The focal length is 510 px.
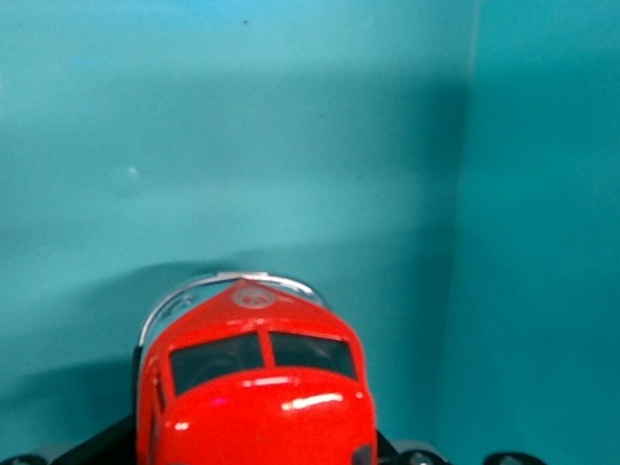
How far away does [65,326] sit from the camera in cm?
14.5

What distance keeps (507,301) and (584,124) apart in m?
0.062

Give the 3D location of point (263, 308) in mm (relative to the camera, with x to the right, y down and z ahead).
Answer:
(-11, 17, 114)

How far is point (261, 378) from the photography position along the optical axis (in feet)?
0.307

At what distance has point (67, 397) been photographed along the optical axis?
15.3cm

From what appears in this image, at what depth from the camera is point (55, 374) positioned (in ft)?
0.488

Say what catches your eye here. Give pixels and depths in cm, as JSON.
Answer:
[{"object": "bus", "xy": [253, 422], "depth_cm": 9.2}, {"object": "side wall", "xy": [582, 236], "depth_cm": 14.2}]

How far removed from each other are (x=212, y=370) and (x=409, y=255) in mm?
104

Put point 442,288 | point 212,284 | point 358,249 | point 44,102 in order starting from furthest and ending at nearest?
point 442,288 > point 358,249 > point 212,284 > point 44,102

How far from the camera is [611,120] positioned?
0.130 metres

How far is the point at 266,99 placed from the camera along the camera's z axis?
0.144 metres

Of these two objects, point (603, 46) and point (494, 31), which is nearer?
point (603, 46)

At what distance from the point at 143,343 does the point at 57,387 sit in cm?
4.0

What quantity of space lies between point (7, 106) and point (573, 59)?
0.148m

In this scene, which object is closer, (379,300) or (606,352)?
(606,352)

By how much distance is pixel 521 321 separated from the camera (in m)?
0.167

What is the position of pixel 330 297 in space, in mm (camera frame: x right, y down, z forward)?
(7, 23, 177)

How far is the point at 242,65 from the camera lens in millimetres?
139
